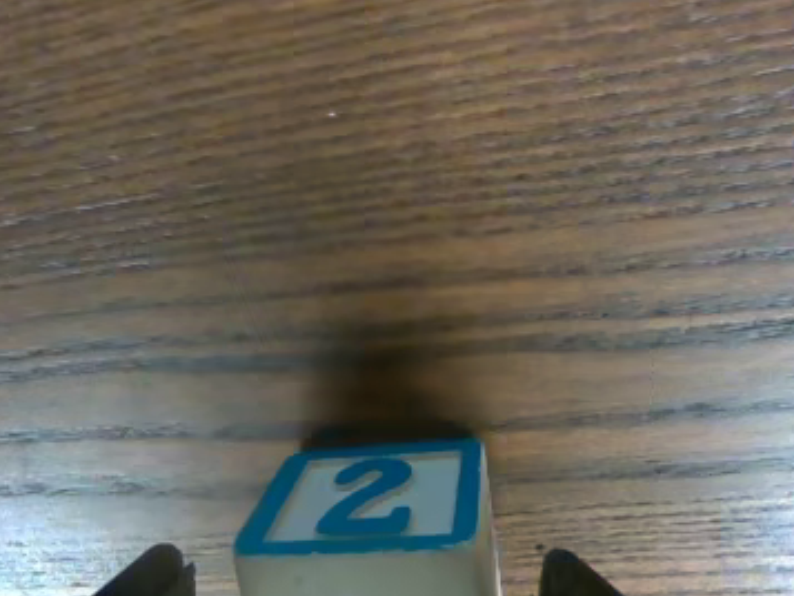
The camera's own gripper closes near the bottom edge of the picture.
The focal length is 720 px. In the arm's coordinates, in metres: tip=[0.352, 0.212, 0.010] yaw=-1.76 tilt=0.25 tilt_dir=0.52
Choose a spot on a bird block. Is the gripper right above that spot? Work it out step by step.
Bird block: at (368, 557)
Where the gripper would land: (356, 584)
Offset right in the image ~ 0.002 m
Offset up in the image ~ 0.010 m
Image right, in the arm's axes = (cos(yaw), sin(yaw)) = (cos(-1.76), sin(-1.76)) = (-0.188, -0.982)
Image up, in the arm's axes = (-sin(yaw), cos(yaw)) = (0.982, -0.188)
Move = offset right * image right + offset up * image up = 0.002 * (-0.188, -0.982) + 0.010 * (0.982, -0.188) = (0.009, -0.004) m
New position = tip + move = (0.352, 0.212) + (0.009, -0.004) = (0.361, 0.208) m
Distance to move = sqrt(0.009**2 + (-0.004)**2) = 0.010 m
Lined up (within 0.02 m)? 0.010 < 0.02, so yes
